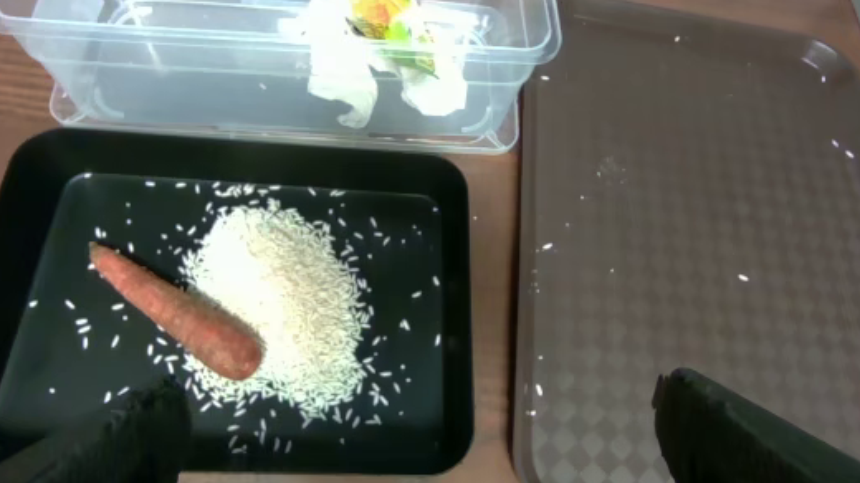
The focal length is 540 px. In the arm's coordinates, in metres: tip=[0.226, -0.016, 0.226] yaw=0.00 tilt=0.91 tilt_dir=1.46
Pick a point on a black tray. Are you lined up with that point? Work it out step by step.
Black tray: at (15, 381)
Spot straight below the gripper: (356, 445)
Offset right in the picture: about -0.194 m
Offset up in the picture: about 0.031 m
Picture right, in the arm's axes = (cos(yaw), sin(yaw)) = (cos(0.00), sin(0.00)) = (1.000, 0.000)
Picture up, in the arm's axes = (-sin(yaw), cos(yaw)) = (0.000, 1.000)
Move = offset right * picture right + offset up * picture up = -0.194 * (1.000, 0.000) + 0.031 * (0.000, 1.000) = (-0.194, 0.031) m
Target = tip + move = (0.226, -0.016) + (-0.194, 0.031) = (0.032, 0.015) m
Length of the move = sqrt((-0.194)^2 + 0.031^2) = 0.196 m
Lined up (within 0.02 m)? 0.196 >= 0.02, so no
